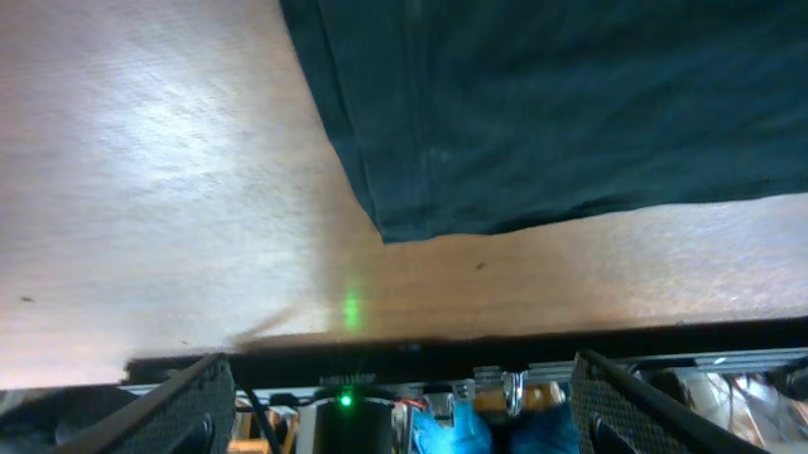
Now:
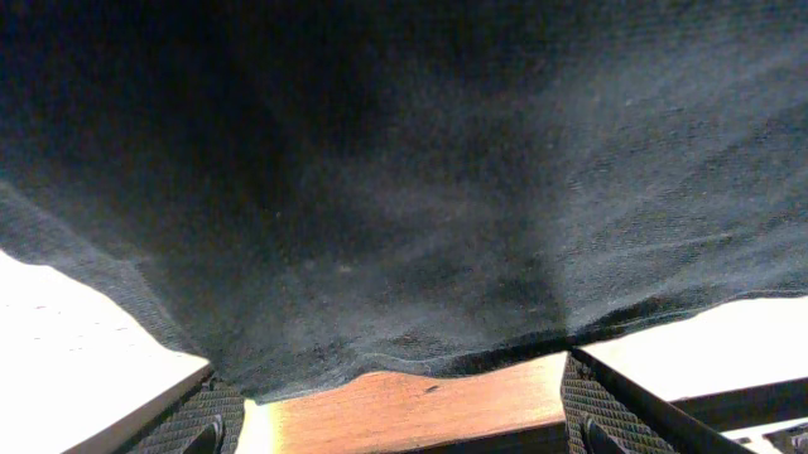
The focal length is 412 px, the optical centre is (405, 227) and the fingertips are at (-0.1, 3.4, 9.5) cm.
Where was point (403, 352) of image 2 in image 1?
[466, 217]
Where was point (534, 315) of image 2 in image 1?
[538, 199]
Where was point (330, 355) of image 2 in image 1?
[428, 213]
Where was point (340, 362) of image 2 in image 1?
[432, 220]
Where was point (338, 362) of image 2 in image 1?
[431, 219]
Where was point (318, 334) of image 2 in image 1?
[425, 198]
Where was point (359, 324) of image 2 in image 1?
[447, 196]
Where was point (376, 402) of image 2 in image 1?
[444, 269]
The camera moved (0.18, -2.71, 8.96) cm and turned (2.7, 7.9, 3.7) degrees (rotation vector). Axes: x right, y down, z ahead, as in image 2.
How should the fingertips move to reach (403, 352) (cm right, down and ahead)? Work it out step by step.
Match in image 1: (466, 217)
Lens distortion: small
With the camera's turn undone = (466, 217) rotated by (-2.7, -7.9, -3.7) degrees = (409, 234)
Disparity in y = 234 − 352 = -118 px
Pixels from centre = 234 − 227 = 7 px
Depth = (focal length × move down − pixels from centre × move ahead) ÷ disparity = (412 × (-2.71) − 7 × 8.96) ÷ (-118) = (-1116.52 − 62.72) ÷ (-118) = -1179.24 ÷ (-118) = 10.0 cm
Right of the camera = (x − centre x) × depth ÷ focal length = (403 − 405) × 10.0 ÷ 412 = 0.0 cm
Down from the camera = (y − centre y) × depth ÷ focal length = (352 − 227) × 10.0 ÷ 412 = 3.0 cm
Offset = (right, down, depth) − fingertips = (0.0, 3.0, 10.0) − (-0.1, 3.4, 9.5) = (0.1, -0.4, 0.5) cm
Is that point where the fingertips would close? maybe
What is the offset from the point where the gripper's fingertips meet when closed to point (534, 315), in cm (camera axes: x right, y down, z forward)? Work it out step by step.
Match in image 1: (538, 199)
Lens distortion: small
With the camera's turn undone = (538, 199) rotated by (-2.7, -7.9, -3.7) degrees = (476, 213)
Disparity in y = 213 − 315 = -102 px
Pixels from centre = 213 − 227 = -14 px
Depth = (focal length × move down − pixels from centre × move ahead) ÷ disparity = (412 × (-2.71) − (-14) × 8.96) ÷ (-102) = (-1116.52 − (-125.44)) ÷ (-102) = -991.08 ÷ (-102) = 9.7 cm
Right of the camera = (x − centre x) × depth ÷ focal length = (534 − 405) × 9.7 ÷ 412 = 3.0 cm
Down from the camera = (y − centre y) × depth ÷ focal length = (315 − 227) × 9.7 ÷ 412 = 2.1 cm
Offset = (right, down, depth) − fingertips = (3.0, 2.1, 9.7) − (-0.1, 3.4, 9.5) = (3.1, -1.3, 0.2) cm
Is that point where the fingertips would close? maybe
